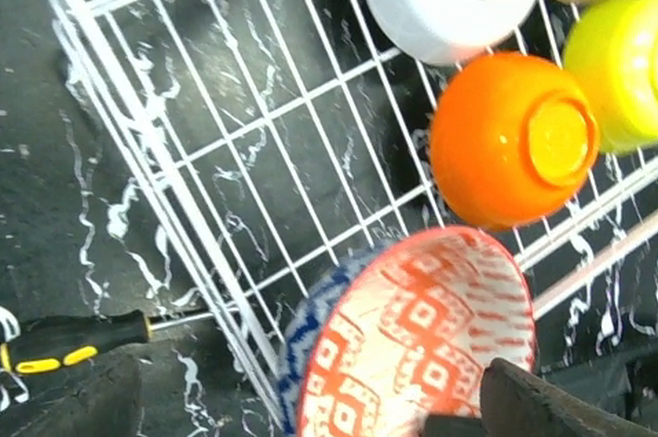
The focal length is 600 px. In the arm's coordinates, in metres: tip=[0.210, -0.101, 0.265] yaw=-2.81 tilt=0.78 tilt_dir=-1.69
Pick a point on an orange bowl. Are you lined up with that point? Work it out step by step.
Orange bowl: pixel (508, 138)
Spot straight below the gripper: (156, 252)
Offset right in the picture ≈ 0.193 m
Offset up in the picture ≈ 0.071 m
Picture right, in the arm's axes = (cos(yaw), sin(yaw)) = (cos(-2.81), sin(-2.81)) = (-0.946, -0.326)
Picture up, in the arm's axes = (-sin(yaw), cos(yaw)) = (0.326, -0.946)
Move = offset right × picture right + offset up × picture up = 0.193 × (-0.946, -0.326) + 0.071 × (0.326, -0.946) = (-0.159, -0.130) m
Goal = tip + move = (0.210, -0.101) + (-0.159, -0.130) = (0.051, -0.231) m
Distance to move = √((-0.159)² + (-0.130)²) = 0.205 m
Lined up (within 0.02 m)? 0.205 ≥ 0.02, so no
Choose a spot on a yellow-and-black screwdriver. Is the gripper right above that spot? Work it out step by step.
Yellow-and-black screwdriver: pixel (69, 344)
Spot straight below the gripper: (156, 252)
Offset right in the picture ≈ -0.056 m
Offset up in the picture ≈ -0.048 m
Picture right, in the arm's axes = (cos(yaw), sin(yaw)) = (cos(-2.81), sin(-2.81)) = (-0.946, -0.326)
Picture up, in the arm's axes = (-sin(yaw), cos(yaw)) = (0.326, -0.946)
Move = offset right × picture right + offset up × picture up = -0.056 × (-0.946, -0.326) + (-0.048) × (0.326, -0.946) = (0.037, 0.064) m
Goal = tip + move = (0.210, -0.101) + (0.037, 0.064) = (0.247, -0.037) m
Distance to move = √(0.037² + 0.064²) = 0.074 m
Lined up (within 0.02 m)? 0.074 ≥ 0.02, so no
